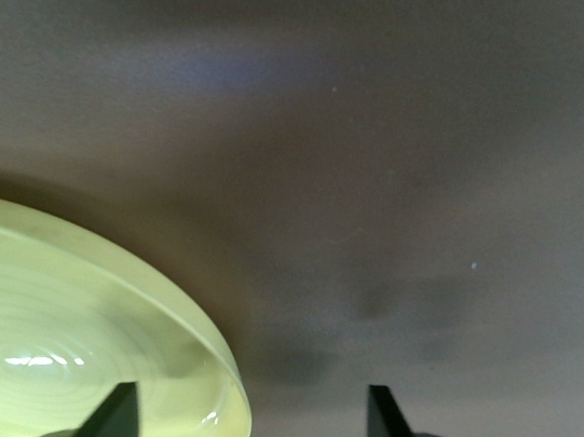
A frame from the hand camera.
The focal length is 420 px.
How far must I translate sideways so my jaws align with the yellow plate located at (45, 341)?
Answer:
Looks like 77 mm left.
